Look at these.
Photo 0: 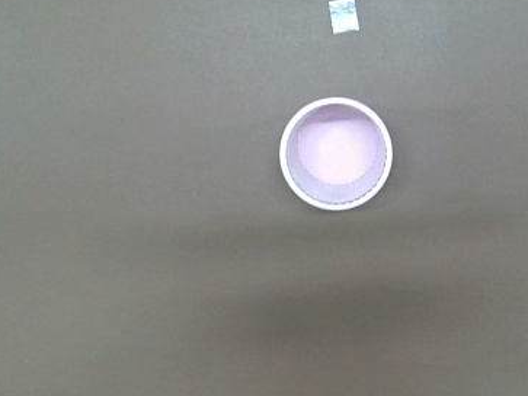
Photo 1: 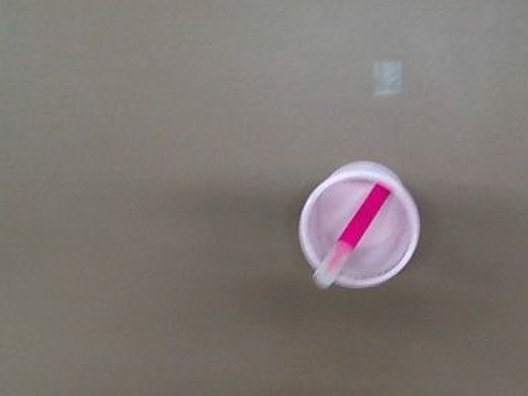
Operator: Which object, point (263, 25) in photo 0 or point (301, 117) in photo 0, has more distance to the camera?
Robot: point (263, 25) in photo 0
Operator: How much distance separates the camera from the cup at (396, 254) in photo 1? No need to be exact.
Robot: I'd estimate 0.45 m.
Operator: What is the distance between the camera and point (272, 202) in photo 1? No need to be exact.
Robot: The depth is 0.53 m.
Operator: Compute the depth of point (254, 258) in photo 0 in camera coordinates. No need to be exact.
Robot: Its depth is about 0.57 m.
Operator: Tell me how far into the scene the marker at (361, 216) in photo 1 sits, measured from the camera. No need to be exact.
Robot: About 0.46 m from the camera.
